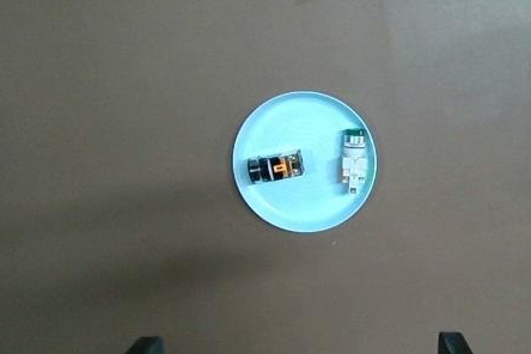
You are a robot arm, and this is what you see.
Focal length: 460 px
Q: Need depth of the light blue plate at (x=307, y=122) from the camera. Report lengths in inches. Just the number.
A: 23.7
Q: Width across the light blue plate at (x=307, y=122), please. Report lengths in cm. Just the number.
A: 18.5
